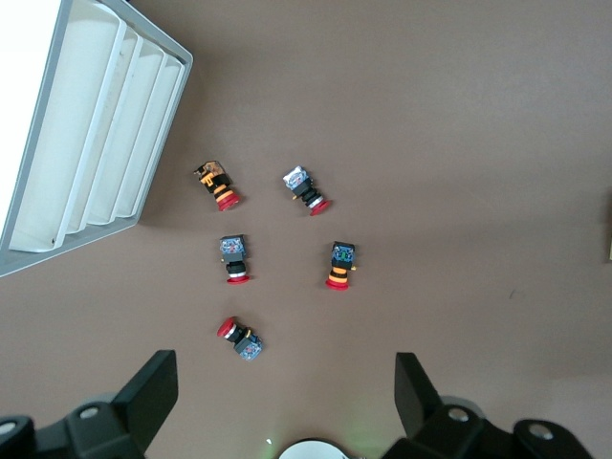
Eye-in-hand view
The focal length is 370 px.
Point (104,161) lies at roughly 45.6 cm from the camera.
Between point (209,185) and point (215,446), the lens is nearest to point (209,185).
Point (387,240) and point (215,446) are 51.3 cm apart.
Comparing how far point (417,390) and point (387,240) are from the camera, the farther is point (387,240).
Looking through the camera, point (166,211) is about 61.6 cm away.
